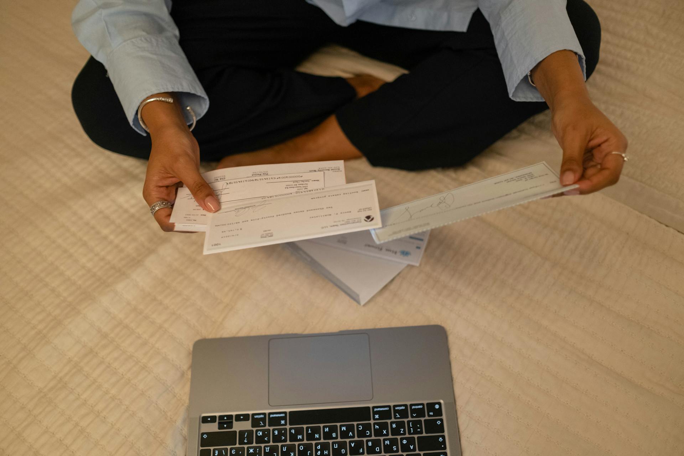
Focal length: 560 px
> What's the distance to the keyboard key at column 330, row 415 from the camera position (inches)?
Approx. 24.7 inches
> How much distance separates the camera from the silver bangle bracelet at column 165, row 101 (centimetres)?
Approx. 70.4 centimetres
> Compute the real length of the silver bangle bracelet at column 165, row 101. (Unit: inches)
Approx. 2.8 inches
